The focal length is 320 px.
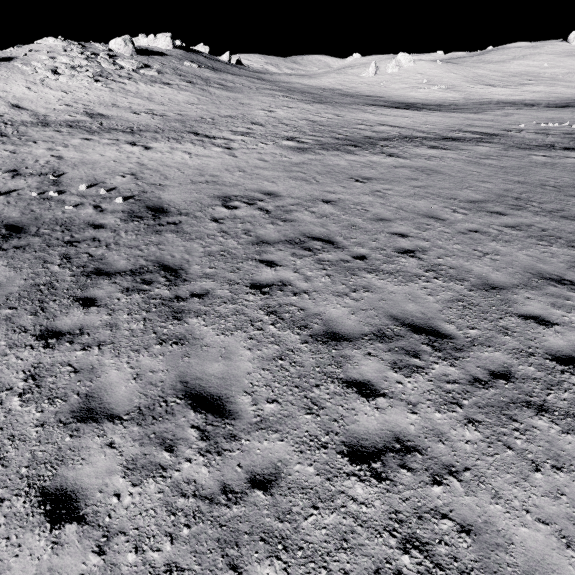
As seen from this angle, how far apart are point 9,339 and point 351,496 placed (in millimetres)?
6369

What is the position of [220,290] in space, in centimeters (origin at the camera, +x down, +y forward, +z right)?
(6, 714, -150)

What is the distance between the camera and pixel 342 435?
440cm

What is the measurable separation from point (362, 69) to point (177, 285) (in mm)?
74459

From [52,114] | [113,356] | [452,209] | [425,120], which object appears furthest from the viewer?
[425,120]

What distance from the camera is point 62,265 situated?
795cm

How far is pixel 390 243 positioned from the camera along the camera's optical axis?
901 cm

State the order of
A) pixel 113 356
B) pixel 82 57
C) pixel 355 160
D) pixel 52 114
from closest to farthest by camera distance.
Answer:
pixel 113 356
pixel 355 160
pixel 52 114
pixel 82 57

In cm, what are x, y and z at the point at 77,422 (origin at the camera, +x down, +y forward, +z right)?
(190, 453, -297)

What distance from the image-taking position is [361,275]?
25.2ft

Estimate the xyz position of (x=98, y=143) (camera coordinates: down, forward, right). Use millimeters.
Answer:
(-8521, 18771, -11181)

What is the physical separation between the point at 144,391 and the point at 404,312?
499cm

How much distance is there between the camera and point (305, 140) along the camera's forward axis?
66.4ft

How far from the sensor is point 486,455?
4.19m

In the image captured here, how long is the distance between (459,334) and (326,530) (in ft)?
13.6

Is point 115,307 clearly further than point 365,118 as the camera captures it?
No

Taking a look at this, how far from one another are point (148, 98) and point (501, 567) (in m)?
37.6

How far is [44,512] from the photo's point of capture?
3633 mm

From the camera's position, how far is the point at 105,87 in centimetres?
3142

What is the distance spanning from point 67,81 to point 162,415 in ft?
128

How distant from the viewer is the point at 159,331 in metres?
6.05

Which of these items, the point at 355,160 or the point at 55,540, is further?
the point at 355,160
